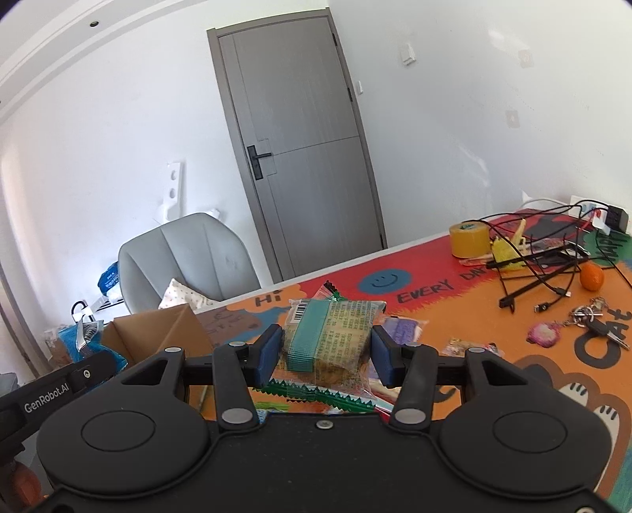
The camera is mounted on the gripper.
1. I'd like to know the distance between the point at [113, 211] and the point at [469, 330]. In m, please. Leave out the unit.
2.16
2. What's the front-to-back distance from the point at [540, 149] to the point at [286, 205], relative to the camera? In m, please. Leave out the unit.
1.32
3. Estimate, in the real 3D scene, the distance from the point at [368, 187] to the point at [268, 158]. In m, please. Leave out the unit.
0.72
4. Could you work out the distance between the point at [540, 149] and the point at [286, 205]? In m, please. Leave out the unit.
1.56
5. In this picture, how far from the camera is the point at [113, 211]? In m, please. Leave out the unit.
1.65
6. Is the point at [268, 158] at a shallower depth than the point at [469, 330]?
No.
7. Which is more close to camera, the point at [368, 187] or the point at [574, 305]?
point at [574, 305]
